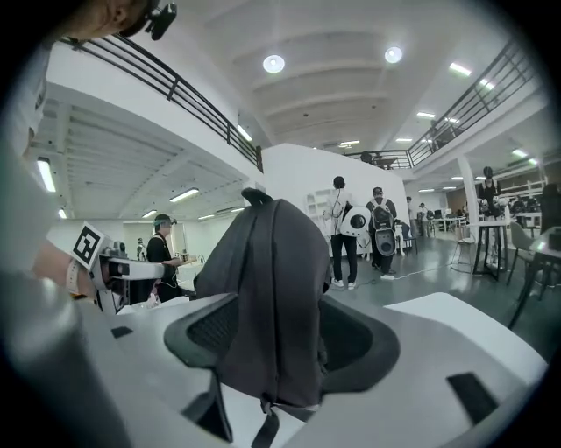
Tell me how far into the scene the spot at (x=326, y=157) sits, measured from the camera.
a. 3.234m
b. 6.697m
a. 3.234m
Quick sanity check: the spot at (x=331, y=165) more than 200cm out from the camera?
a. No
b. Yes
b. Yes
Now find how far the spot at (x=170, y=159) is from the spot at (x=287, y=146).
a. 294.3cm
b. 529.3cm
a. 294.3cm
